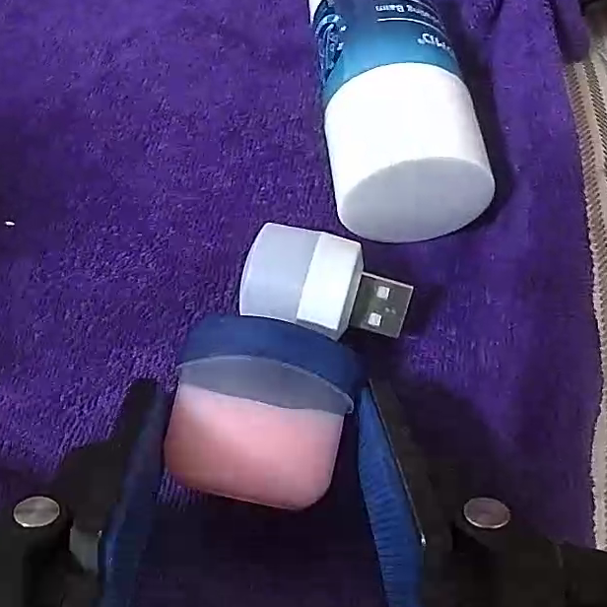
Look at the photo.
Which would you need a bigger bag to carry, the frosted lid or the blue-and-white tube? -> The blue-and-white tube.
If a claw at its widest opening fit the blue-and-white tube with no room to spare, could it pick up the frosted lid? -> Yes.
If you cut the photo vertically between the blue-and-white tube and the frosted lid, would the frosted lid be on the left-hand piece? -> Yes.
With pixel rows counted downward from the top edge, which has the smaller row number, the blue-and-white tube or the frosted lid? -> The blue-and-white tube.
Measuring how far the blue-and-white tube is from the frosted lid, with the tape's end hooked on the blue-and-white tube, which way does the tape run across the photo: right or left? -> Left.
